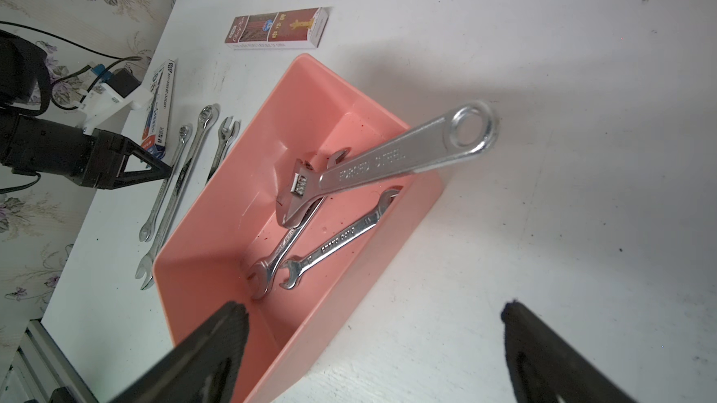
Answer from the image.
| lateral and vertical TCP move to the box near (x=290, y=28) | 108 millimeters left, 73 millimeters up. |
| TCP approach distance the larger wrench near (x=208, y=114) | 344 millimeters. |
| the box near (x=290, y=28) range from camera | 379 millimeters. |
| left/right shift for the larger wrench near (x=208, y=114) | 246 millimeters left. |
